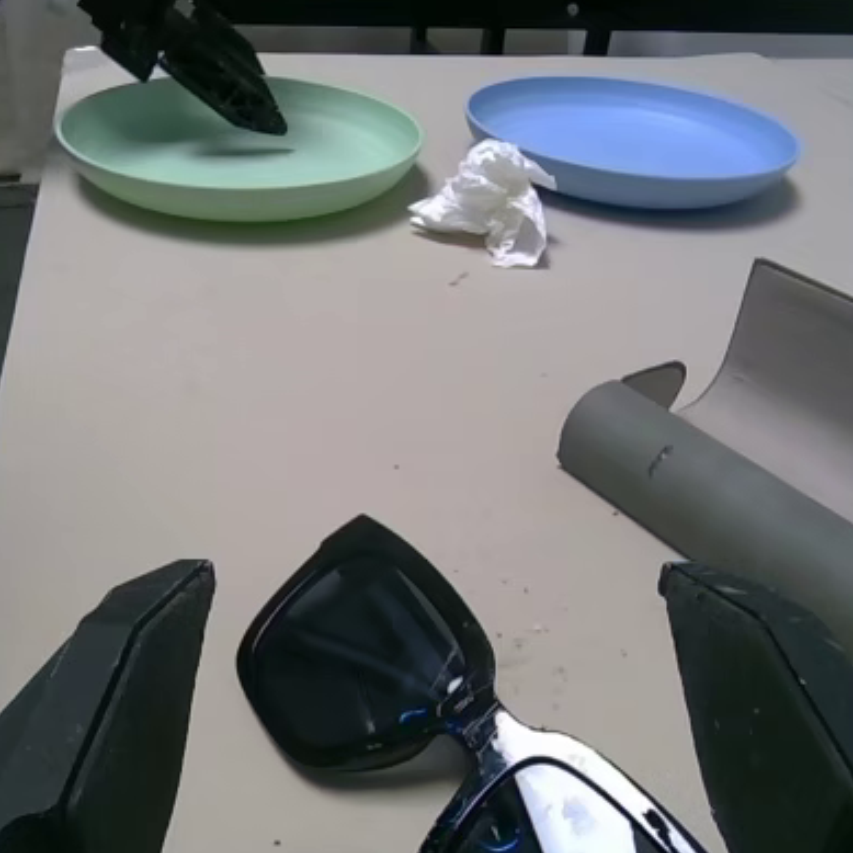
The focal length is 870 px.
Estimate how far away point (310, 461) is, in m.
0.27
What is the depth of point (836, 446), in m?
0.28
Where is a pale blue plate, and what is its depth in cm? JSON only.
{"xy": [623, 141], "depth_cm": 52.8}
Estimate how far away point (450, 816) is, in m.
0.16
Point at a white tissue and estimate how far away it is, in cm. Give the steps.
Position in the image: (492, 200)
Edge pixels: (475, 232), (516, 148)
Size in pixels = sqrt((516 - 475)^2 + (232 - 148)^2) = 93 px
True size: about 4.1 cm
Distance from the camera = focal length * true size / size in pixels = 870 * 4.1 / 93 = 38.4 cm
